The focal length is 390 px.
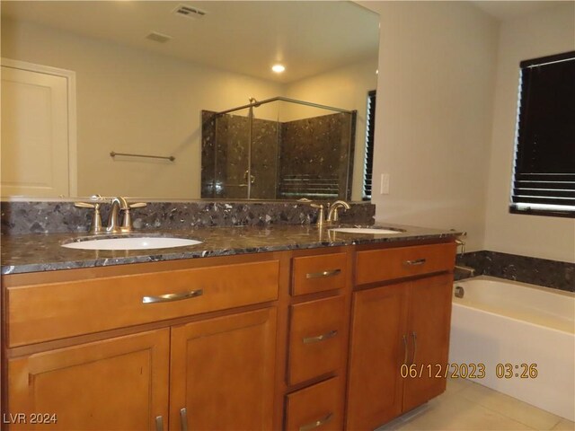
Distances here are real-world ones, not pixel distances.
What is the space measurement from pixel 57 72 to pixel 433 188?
2247 millimetres

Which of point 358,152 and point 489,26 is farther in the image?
point 489,26

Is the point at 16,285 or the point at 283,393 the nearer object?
the point at 16,285

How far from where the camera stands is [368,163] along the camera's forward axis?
2.28 meters

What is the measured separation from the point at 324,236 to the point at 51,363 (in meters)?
0.95

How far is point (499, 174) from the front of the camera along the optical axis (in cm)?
304

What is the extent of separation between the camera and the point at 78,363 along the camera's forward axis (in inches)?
35.3

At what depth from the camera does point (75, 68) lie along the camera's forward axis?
1.38 meters

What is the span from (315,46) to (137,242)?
1364 mm

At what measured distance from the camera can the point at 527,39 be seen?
2.85 metres

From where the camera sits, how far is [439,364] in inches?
73.6

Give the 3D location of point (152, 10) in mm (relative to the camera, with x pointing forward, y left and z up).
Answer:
(1523, 534, 810)

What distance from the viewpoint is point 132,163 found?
1.51 m

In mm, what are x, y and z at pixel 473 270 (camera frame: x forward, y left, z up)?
(2916, -1408, -417)

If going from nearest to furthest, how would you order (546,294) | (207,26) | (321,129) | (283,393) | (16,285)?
(16,285) < (283,393) < (207,26) < (321,129) < (546,294)

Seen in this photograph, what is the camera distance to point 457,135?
2.78 meters

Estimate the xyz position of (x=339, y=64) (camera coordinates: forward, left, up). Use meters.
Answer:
(2.11, -0.28, 0.83)

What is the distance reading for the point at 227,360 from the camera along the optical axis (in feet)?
3.75

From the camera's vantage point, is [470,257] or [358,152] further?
[470,257]

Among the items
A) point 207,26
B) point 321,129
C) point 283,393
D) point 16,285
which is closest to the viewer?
point 16,285

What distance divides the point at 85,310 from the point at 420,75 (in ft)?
7.66

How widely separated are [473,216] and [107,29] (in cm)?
273

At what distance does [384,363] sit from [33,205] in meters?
1.43
